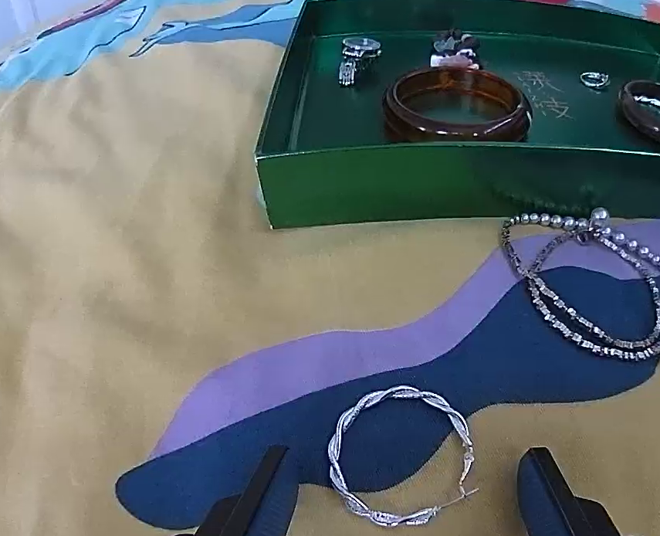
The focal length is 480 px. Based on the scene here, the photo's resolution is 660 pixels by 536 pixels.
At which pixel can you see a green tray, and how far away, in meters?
(367, 187), 0.173 meters

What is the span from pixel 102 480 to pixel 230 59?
0.944 ft

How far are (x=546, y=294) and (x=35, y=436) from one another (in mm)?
182

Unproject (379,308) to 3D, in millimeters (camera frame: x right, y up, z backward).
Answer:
(16, -13, -153)

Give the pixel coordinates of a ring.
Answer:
(594,79)

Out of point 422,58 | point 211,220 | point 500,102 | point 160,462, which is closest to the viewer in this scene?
point 160,462

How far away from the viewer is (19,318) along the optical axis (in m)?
0.18

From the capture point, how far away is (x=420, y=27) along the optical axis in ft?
1.06

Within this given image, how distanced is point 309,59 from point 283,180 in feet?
0.53

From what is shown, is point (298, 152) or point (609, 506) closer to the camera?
point (609, 506)

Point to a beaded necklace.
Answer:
(602, 291)

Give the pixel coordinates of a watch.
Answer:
[359, 55]

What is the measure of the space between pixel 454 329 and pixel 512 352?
0.064 feet

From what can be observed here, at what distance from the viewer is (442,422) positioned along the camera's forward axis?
12.3 cm

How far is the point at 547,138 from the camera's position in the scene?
0.22 metres

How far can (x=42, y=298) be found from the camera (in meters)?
0.18

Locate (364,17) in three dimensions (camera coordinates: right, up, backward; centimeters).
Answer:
(1.9, 18.9, -32.2)

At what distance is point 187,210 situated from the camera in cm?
20.1

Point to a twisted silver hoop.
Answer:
(401,459)

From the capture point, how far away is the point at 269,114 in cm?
18.7

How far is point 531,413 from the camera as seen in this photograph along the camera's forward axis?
4.73 inches

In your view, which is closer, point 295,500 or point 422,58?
point 295,500

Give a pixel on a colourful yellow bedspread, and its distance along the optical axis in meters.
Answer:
(11, 307), 0.181 meters
